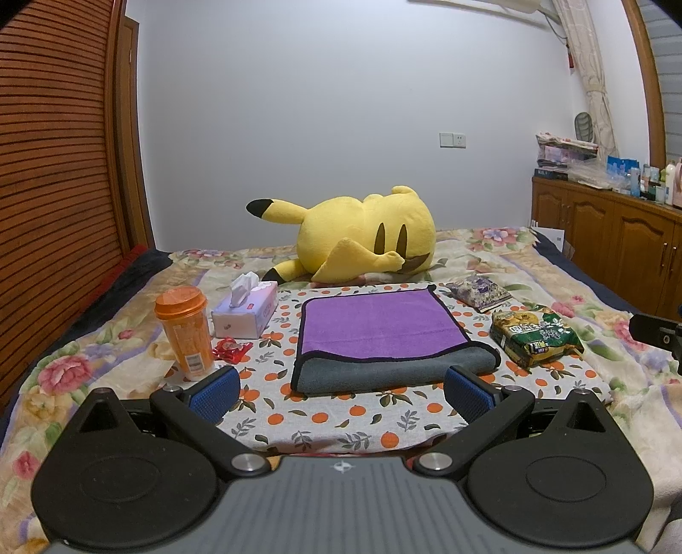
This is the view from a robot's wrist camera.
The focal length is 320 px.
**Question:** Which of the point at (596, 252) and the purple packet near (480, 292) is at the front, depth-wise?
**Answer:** the purple packet near (480, 292)

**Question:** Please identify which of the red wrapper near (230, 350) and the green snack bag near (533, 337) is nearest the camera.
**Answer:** the green snack bag

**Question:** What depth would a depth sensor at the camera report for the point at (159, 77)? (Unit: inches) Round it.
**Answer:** 57 inches

